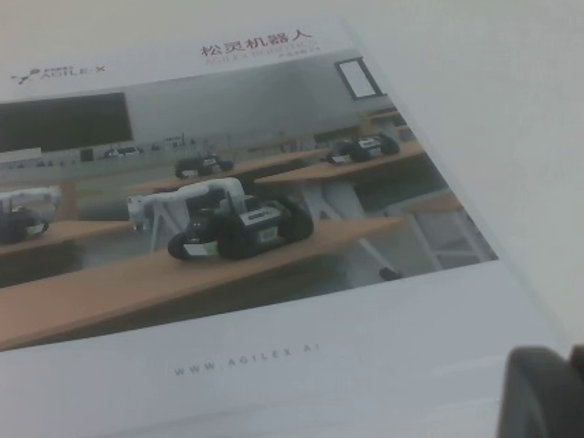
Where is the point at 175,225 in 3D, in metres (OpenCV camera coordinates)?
(-0.052, 0.003, 0.364)

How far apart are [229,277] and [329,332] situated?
0.168 ft

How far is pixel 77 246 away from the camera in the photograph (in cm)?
35.5

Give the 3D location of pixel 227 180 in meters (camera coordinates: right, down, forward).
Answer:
(-0.031, -0.018, 0.390)

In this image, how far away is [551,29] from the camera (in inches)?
19.34

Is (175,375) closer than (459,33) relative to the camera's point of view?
Yes

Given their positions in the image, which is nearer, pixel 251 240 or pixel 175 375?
pixel 175 375

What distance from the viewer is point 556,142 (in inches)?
15.75

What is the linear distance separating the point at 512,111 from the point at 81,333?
0.792 ft

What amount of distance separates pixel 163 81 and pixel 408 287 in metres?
0.22

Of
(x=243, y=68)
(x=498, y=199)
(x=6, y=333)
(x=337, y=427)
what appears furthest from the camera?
(x=243, y=68)

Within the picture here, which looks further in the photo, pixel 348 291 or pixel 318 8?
pixel 318 8

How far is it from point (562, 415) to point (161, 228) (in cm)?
28.6

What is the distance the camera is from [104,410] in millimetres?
284

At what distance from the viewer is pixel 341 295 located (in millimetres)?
324

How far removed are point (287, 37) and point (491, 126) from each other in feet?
0.49

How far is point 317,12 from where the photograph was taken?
0.53 meters

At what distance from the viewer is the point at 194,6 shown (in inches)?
21.72

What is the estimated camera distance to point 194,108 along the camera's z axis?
44.4cm

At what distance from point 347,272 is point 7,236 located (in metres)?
0.15

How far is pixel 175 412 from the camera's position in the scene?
28.1cm

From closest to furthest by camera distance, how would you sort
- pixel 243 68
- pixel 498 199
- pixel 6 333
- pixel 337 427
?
1. pixel 337 427
2. pixel 6 333
3. pixel 498 199
4. pixel 243 68

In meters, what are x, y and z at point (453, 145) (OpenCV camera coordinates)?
(0.077, -0.035, 0.403)
